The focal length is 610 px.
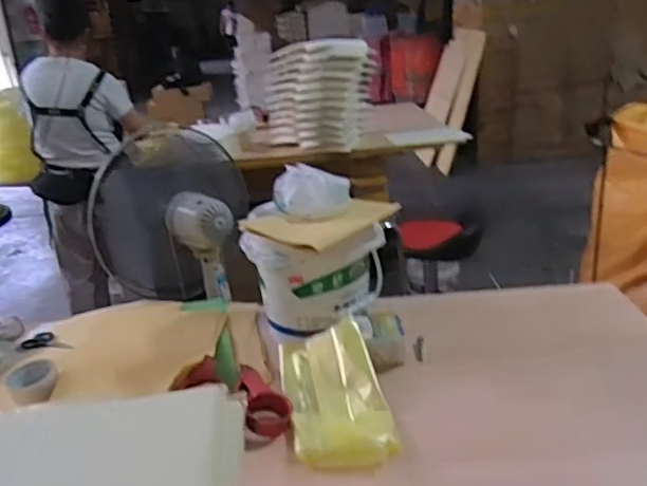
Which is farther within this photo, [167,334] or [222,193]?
[222,193]

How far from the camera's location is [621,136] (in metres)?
1.924

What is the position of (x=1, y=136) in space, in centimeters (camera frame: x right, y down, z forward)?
(-136.1, -44.9, 258.9)

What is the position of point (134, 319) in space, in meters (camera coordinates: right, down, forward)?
(-0.436, 0.177, 1.414)

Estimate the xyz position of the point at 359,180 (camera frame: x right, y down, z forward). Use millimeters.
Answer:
(162, -279, 2718)

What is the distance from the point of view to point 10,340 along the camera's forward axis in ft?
4.384

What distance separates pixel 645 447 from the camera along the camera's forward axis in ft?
3.205

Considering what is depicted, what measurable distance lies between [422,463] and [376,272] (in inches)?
15.52

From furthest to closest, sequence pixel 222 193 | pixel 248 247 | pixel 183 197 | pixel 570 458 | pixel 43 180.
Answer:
pixel 43 180
pixel 222 193
pixel 183 197
pixel 248 247
pixel 570 458

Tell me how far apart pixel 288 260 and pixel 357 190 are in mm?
1648

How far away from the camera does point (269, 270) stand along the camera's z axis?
3.920 ft

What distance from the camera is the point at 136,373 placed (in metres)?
1.188

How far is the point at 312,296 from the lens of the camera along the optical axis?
1184 millimetres

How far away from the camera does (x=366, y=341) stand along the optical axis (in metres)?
1.141

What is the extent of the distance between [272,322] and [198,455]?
845 mm

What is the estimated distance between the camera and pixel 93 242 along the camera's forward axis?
252.3 cm

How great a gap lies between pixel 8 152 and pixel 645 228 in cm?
246.6

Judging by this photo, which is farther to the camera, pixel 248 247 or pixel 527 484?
pixel 248 247

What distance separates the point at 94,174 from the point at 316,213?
5.091ft

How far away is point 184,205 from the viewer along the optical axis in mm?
1462

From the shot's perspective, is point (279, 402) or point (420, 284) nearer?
point (279, 402)

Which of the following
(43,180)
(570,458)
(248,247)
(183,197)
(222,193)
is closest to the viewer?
(570,458)

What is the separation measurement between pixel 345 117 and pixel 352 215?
1574mm
